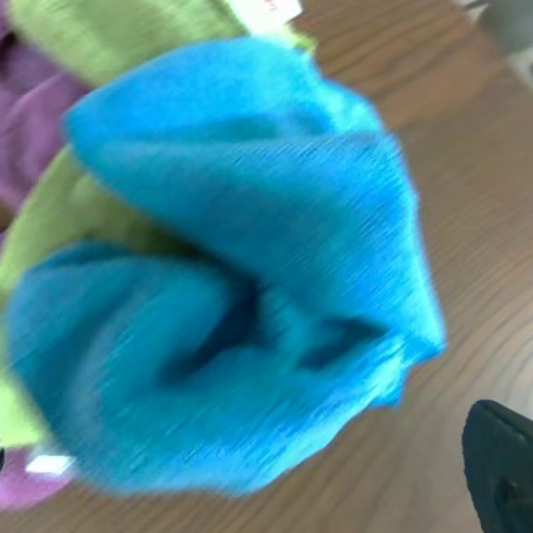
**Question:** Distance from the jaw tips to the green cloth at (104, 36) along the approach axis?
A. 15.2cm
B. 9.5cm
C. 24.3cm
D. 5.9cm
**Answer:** A

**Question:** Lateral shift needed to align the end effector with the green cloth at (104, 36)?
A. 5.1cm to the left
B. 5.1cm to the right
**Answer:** A

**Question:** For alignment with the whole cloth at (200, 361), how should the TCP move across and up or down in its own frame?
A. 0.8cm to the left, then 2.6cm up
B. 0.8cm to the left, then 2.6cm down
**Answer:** B

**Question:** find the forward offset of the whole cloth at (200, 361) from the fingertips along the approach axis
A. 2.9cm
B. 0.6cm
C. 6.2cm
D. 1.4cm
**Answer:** C

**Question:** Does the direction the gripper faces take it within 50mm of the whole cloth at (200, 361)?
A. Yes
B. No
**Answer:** A

